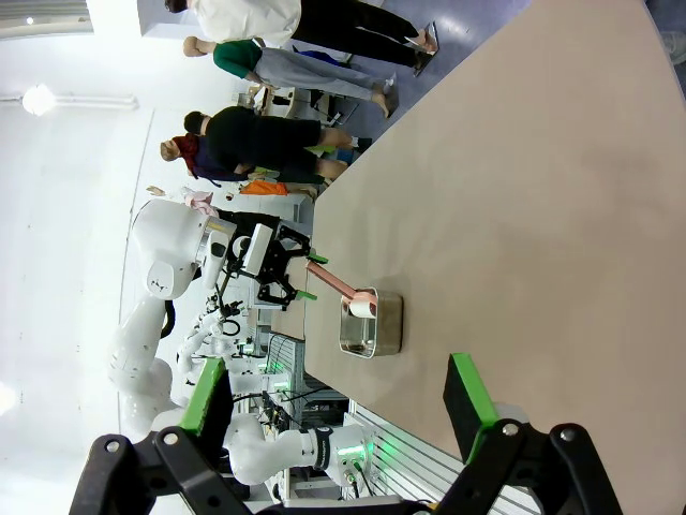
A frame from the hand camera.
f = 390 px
Question: Along the viewing direction, how far away is the surface at (301, 361)?
A) 217.2 centimeters
B) 319.1 centimeters
Answer: A)

Question: Does the surface at (501, 445) or the brown tabletop at (536, 193) sit farther from the camera?
A) the surface at (501, 445)
B) the brown tabletop at (536, 193)
Answer: B)

Question: Which has the lower depth value, the surface at (363, 424) or the surface at (56, 456)?
A) the surface at (56, 456)
B) the surface at (363, 424)
Answer: B)

Question: what's the real distance the brown tabletop at (536, 193) to the surface at (363, 424)
A) 34.8 centimeters
B) 90.9 centimeters
C) 56.2 centimeters
D) 21.5 centimeters
Answer: B)

